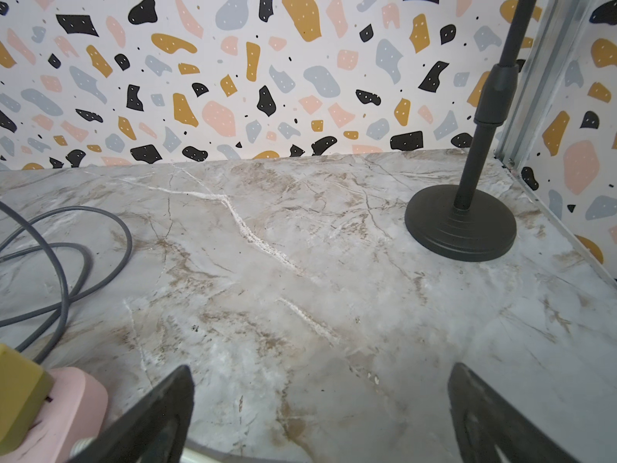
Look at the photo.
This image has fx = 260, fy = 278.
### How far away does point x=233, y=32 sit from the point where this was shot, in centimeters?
approximately 39.0 centimeters

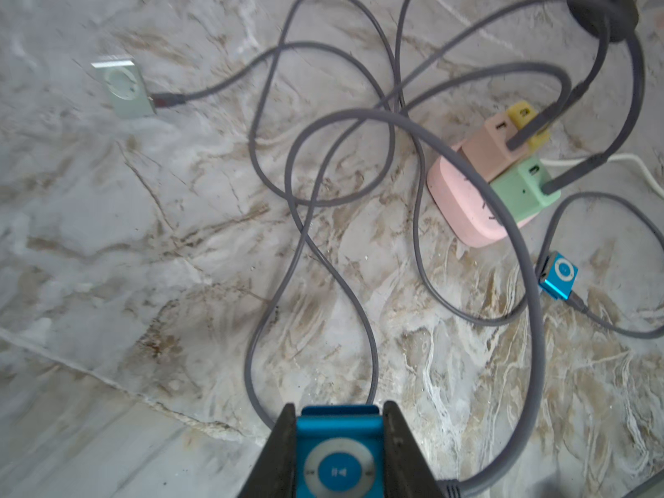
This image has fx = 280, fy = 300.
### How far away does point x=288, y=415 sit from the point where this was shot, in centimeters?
approximately 8.5 centimeters

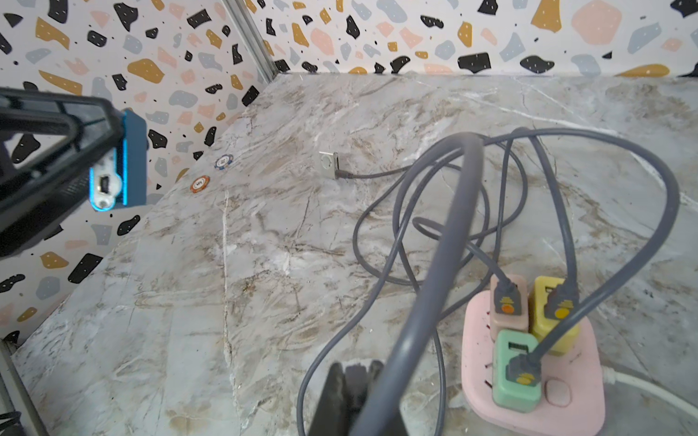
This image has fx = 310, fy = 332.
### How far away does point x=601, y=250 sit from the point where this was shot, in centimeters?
approximately 30.5 centimeters

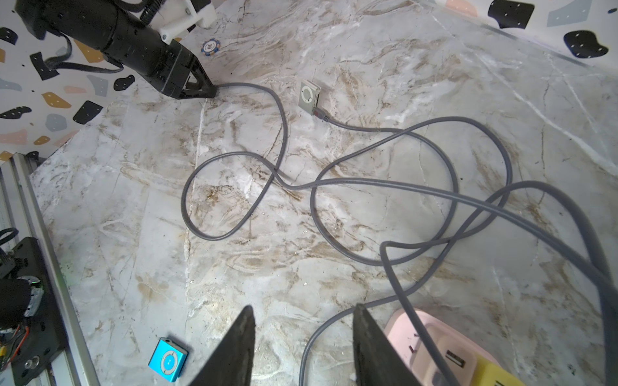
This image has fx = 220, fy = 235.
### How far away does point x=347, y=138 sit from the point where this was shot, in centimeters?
approximately 31.6 centimeters

